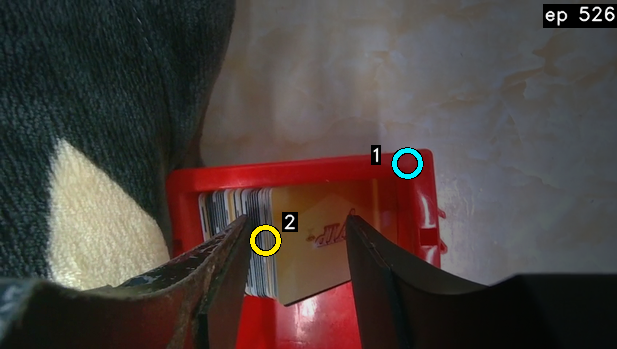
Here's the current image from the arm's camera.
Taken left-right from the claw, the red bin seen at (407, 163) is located 4 cm right.
